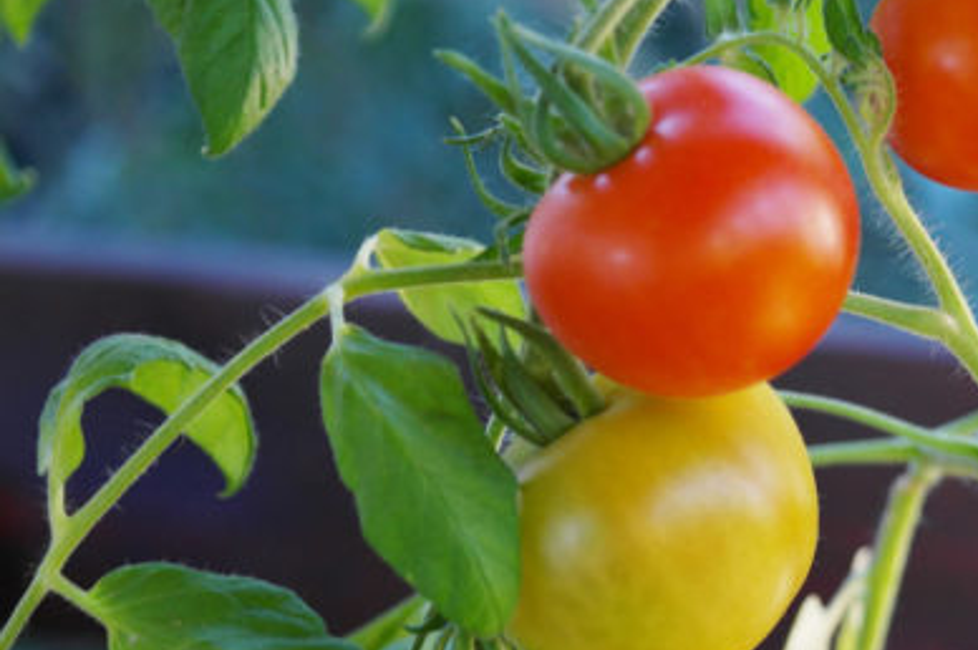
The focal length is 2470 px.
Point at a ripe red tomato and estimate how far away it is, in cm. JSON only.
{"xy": [699, 240], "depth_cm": 37.7}
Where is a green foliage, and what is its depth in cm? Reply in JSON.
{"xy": [424, 477], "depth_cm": 39.3}
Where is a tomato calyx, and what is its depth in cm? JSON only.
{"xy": [558, 104], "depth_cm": 37.5}
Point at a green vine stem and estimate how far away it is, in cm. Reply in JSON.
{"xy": [946, 290], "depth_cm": 43.6}
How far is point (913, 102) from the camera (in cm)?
43.9
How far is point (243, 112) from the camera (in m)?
0.45
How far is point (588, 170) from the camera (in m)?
0.38
